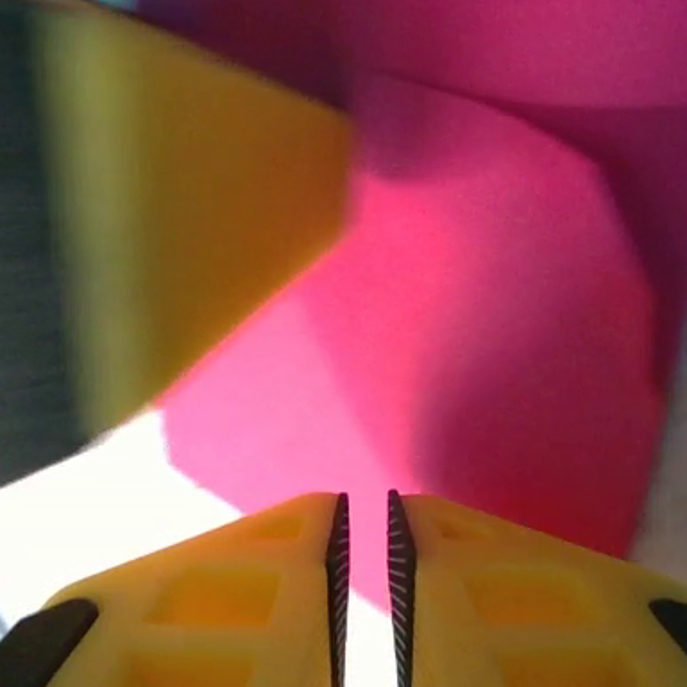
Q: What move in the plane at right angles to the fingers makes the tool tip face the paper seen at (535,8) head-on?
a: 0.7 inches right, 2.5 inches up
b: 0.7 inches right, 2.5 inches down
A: a
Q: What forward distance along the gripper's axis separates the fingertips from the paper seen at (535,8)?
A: 0.3 inches
